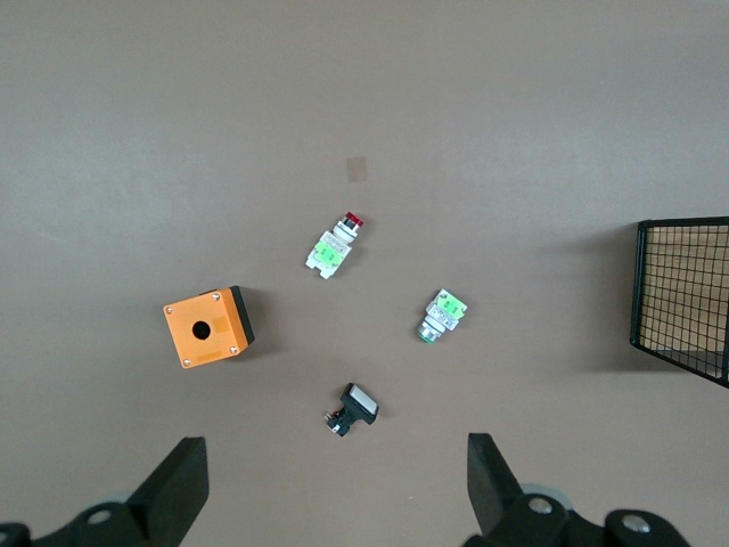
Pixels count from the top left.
Are the camera and the basket seen at x=684, y=296 separated by more than 8 in?
yes
Is distance camera to the orange box seen at x=207, y=328 smaller than 40 in?
yes
Estimate the camera's range to point x=337, y=98. Measure in inches.
Its depth is about 20.9 in.
Is point x=360, y=351 more than 10 in from where the picture was taken?
yes
In this picture, how far from the camera is point x=21, y=463? Measure in inches.
About 23.4 in from the camera.
Is point x=411, y=367 more distant from the camera than 40 in?
no
Estimate how far from the lens point x=259, y=33 is. Measure in inches.
About 20.6 in.
